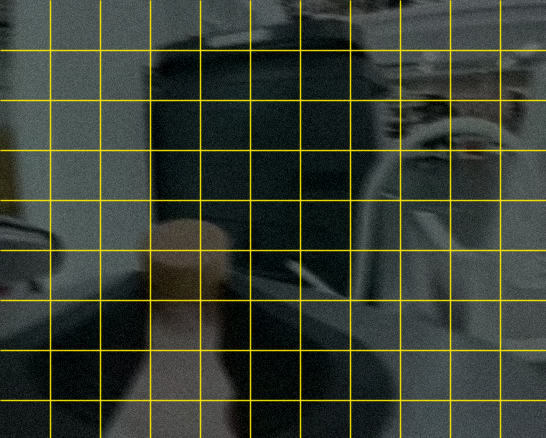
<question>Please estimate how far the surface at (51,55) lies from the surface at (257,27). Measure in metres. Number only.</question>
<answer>0.407</answer>
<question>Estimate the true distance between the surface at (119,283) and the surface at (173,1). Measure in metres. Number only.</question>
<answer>2.267</answer>
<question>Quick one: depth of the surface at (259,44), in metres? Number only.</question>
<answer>0.508</answer>
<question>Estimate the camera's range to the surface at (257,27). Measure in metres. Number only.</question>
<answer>0.491</answer>
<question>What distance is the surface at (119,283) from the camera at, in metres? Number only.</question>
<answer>0.099</answer>
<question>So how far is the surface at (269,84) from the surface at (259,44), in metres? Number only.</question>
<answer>0.098</answer>
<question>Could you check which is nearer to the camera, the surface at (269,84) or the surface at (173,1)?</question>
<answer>surface at (269,84)</answer>
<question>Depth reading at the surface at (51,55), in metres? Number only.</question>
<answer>0.370</answer>
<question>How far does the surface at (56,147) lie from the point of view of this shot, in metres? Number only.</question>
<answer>0.432</answer>
